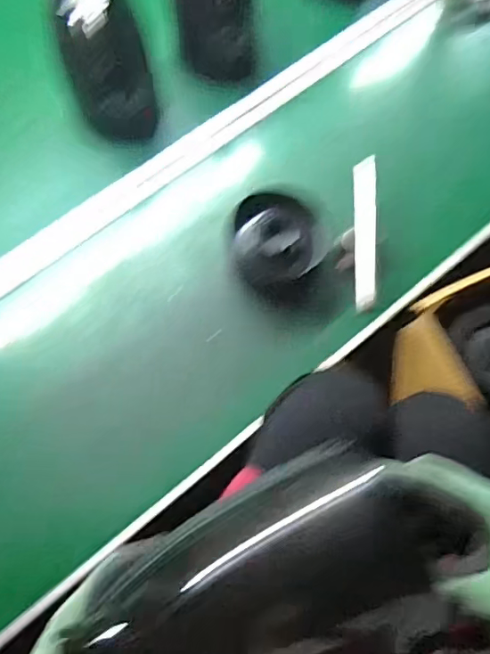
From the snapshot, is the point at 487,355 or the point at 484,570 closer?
the point at 484,570

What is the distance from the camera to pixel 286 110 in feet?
2.513

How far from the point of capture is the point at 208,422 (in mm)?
741

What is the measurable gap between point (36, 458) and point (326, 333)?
1.770 ft

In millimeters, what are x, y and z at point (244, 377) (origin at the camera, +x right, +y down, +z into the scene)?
(-1, 66, 676)

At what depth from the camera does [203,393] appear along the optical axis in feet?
2.284

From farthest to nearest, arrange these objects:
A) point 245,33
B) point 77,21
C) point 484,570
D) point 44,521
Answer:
point 44,521 > point 245,33 > point 77,21 > point 484,570

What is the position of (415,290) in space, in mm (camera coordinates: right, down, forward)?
(219, -46, 664)

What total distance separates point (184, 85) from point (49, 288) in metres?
0.348

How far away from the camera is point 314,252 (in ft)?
2.106

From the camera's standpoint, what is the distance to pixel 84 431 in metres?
0.867

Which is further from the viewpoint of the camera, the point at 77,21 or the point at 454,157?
the point at 454,157

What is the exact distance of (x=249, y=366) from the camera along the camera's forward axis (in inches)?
26.42

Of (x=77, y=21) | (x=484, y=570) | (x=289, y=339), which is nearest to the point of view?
(x=484, y=570)

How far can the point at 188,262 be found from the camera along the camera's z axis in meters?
0.684

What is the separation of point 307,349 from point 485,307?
0.242m

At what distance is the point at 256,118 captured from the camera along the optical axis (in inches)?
29.66

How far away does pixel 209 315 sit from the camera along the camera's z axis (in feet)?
2.170

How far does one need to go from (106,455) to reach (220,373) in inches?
14.49

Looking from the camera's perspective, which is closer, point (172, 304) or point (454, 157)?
point (172, 304)

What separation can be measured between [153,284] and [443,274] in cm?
37.5

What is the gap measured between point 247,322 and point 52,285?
0.956 feet

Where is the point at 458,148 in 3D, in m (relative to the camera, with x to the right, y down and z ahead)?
(0.323, -0.271, 0.784)
